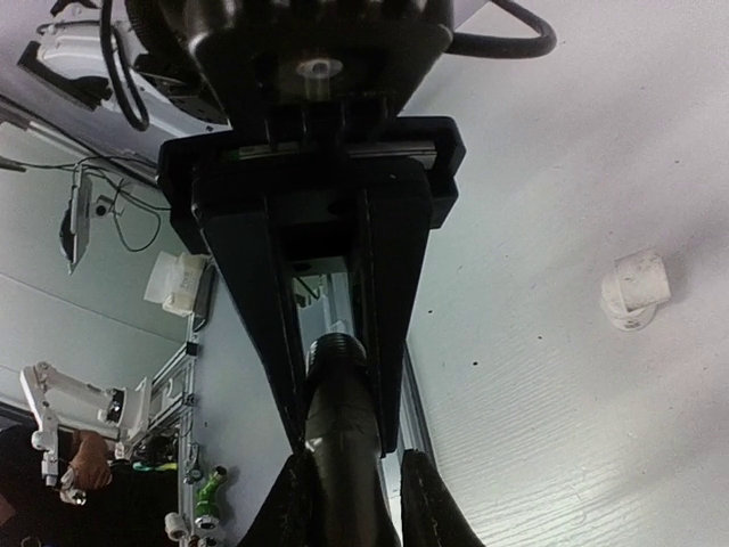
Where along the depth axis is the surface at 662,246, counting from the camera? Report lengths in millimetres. 223 millimetres
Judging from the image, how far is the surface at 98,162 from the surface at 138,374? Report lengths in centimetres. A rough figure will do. 146 centimetres
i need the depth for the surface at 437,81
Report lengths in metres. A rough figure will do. 0.51 metres
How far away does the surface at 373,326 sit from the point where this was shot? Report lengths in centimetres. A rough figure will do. 11 centimetres
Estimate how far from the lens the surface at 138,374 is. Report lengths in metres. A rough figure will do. 1.72 metres
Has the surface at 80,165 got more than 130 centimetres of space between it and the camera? no
